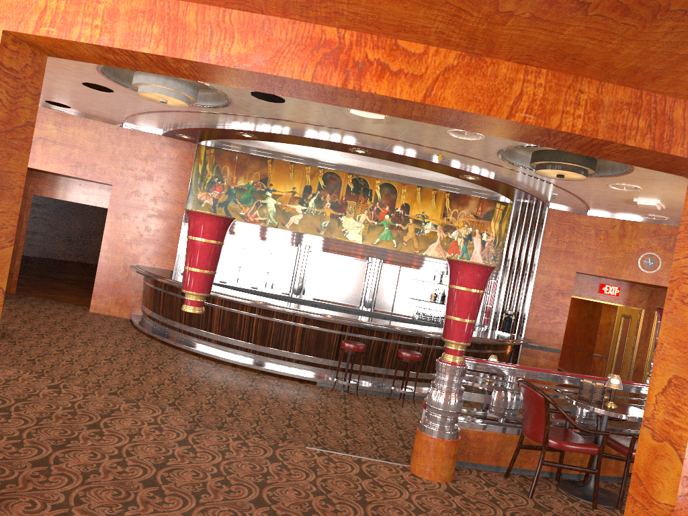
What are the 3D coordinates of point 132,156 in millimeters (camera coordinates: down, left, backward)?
(-2076, 4023, -11307)

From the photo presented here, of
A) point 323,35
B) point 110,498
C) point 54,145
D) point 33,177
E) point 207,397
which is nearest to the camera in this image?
point 323,35

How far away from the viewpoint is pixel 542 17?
66.8 inches

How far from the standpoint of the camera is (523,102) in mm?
2080

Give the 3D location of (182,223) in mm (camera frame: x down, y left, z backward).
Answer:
(-832, 3136, -11561)

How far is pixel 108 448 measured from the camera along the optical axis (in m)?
3.82

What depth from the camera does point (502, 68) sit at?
81.6 inches

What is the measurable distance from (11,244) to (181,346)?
23.3 ft

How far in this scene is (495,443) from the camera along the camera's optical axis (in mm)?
4823

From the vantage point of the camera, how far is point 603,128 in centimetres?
210

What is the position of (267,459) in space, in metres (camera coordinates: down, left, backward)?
(1.35, 0.53, -4.14)

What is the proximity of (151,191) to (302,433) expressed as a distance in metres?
6.82

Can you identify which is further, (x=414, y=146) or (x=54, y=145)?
(x=54, y=145)

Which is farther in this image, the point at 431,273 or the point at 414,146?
the point at 431,273

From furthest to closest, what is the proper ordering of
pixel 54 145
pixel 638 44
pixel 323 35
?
pixel 54 145 > pixel 323 35 > pixel 638 44

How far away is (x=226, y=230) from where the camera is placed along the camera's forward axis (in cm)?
446

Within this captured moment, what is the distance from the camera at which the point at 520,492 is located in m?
4.45

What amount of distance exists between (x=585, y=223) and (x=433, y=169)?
12.4 ft

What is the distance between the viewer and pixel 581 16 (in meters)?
1.65

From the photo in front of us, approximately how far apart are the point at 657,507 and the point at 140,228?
10.5m

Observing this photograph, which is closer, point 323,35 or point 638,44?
point 638,44

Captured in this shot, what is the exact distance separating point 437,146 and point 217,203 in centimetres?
517

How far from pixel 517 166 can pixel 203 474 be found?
252 inches
